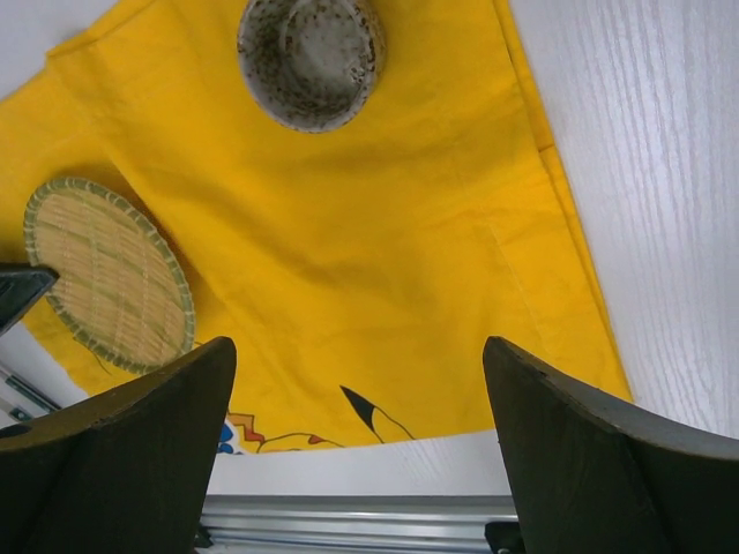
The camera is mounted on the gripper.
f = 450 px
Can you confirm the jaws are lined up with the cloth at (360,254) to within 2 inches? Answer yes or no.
No
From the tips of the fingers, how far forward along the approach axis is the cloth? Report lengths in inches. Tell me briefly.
The cloth is 5 inches ahead.
